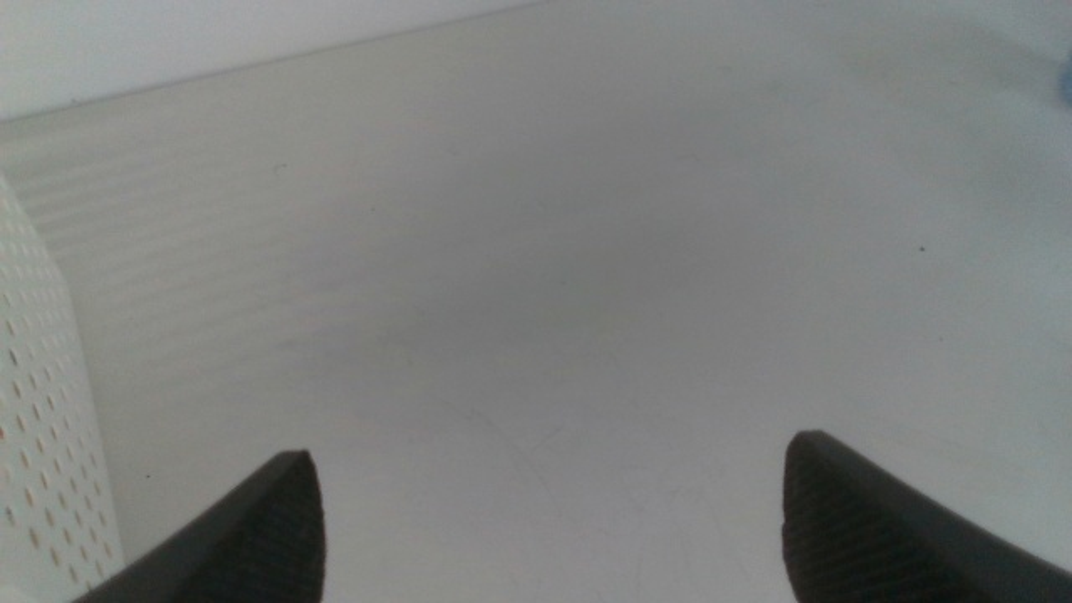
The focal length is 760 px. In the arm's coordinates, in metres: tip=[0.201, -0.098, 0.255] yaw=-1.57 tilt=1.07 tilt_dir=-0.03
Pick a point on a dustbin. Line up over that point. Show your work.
Dustbin: pixel (42, 453)
Where the gripper would land: below the picture
Gap right in the picture ≈ -0.180 m
Gap up in the picture ≈ 0.089 m
Picture right, in the arm's axes = (cos(yaw), sin(yaw)) = (cos(-1.57), sin(-1.57)) = (0.001, -1.000)
Picture up, in the arm's axes = (-sin(yaw), cos(yaw)) = (1.000, 0.001)
Move = gap right * picture right + gap up * picture up = -0.180 * (0.001, -1.000) + 0.089 * (1.000, 0.001) = (0.089, 0.180) m
New position = tip + move = (0.201, -0.098) + (0.089, 0.180) = (0.290, 0.082) m
Length of the move = sqrt(0.089^2 + 0.180^2) = 0.201 m
Already lined up (within 0.02 m)? 0.201 >= 0.02, so no
